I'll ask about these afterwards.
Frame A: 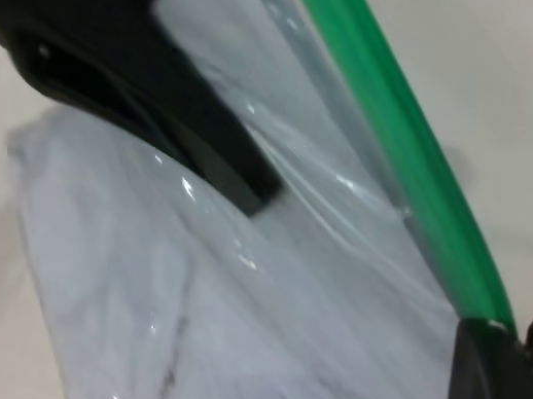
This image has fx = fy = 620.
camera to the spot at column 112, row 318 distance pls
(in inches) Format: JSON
{"result_in": 13.0}
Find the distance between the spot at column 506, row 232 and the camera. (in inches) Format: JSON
{"result_in": 11.0}
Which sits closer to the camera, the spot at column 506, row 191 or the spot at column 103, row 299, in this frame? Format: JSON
{"result": "spot at column 506, row 191"}
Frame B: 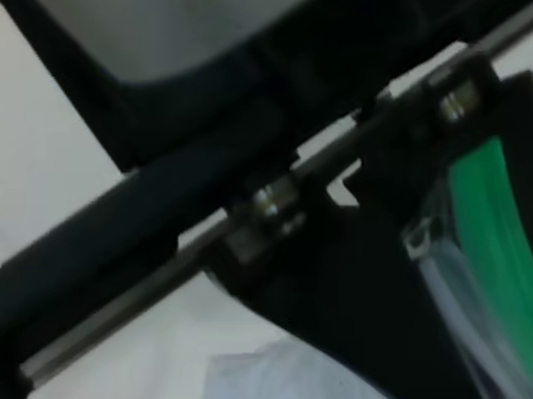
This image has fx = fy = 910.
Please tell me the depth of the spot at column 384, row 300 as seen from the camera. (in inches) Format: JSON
{"result_in": 5.7}
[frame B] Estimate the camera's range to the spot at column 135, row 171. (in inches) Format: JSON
{"result_in": 5.4}
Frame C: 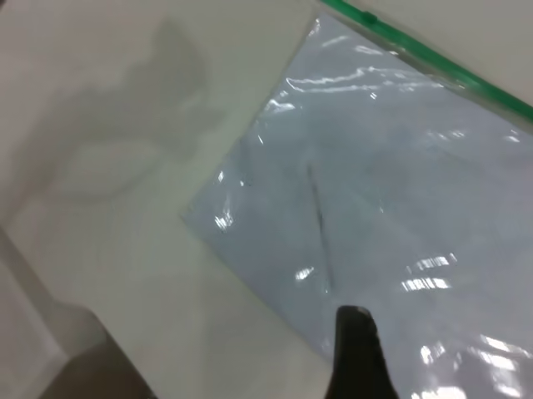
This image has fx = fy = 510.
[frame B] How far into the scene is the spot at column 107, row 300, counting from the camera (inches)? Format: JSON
{"result_in": 5.5}
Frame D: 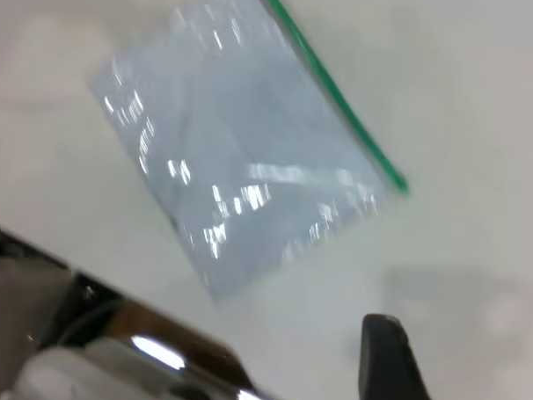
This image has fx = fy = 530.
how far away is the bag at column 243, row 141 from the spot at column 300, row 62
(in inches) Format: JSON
{"result_in": 4.2}
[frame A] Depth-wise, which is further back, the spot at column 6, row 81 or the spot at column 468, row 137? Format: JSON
{"result": "spot at column 6, row 81"}
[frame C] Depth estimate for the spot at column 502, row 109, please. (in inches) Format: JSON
{"result_in": 14.1}
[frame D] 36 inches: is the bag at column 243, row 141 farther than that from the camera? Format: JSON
{"result": false}
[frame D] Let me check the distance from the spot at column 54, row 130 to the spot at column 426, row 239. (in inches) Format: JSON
{"result_in": 17.1}
